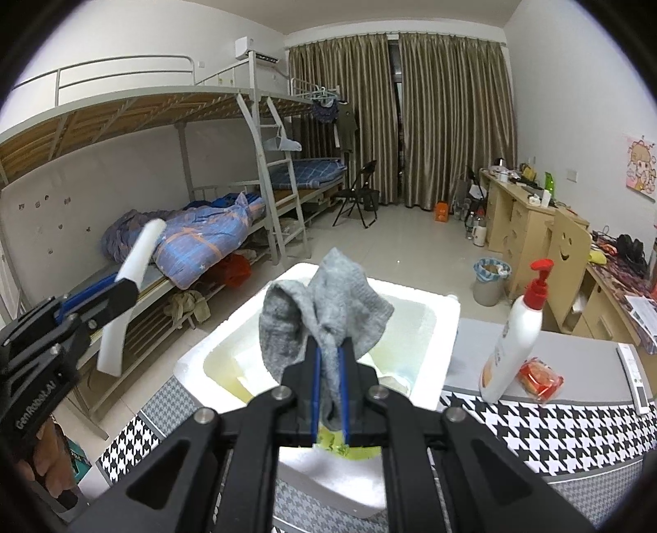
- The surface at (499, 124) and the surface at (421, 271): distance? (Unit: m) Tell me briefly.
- approx 2.61 m
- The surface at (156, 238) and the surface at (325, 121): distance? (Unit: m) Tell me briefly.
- approx 2.88 m
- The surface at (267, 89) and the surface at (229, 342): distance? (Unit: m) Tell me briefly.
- approx 3.91 m
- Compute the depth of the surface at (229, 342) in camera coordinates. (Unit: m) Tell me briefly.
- Roughly 0.19 m.
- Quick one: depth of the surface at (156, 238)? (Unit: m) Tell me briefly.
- Roughly 0.14 m.
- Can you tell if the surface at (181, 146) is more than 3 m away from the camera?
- No
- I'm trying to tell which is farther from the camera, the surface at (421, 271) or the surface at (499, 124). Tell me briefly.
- The surface at (499, 124), by depth.
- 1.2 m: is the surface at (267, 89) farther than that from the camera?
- Yes
